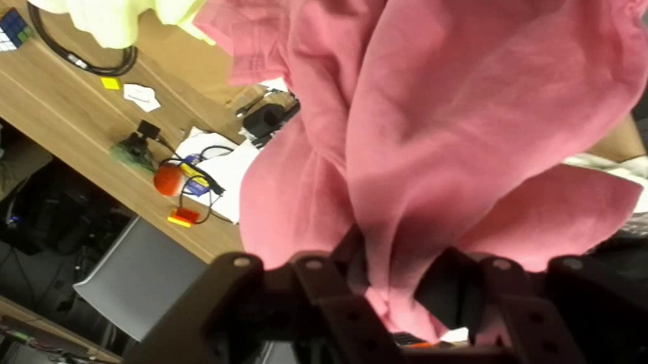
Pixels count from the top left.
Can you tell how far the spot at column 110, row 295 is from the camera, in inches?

54.6 in

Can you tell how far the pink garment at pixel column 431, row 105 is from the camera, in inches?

6.0 in

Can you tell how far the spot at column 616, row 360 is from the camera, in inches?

4.2 in

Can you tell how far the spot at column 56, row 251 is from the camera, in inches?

92.8 in

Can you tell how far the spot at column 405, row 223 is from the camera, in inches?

5.8 in

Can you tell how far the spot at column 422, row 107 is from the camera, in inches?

6.0 in

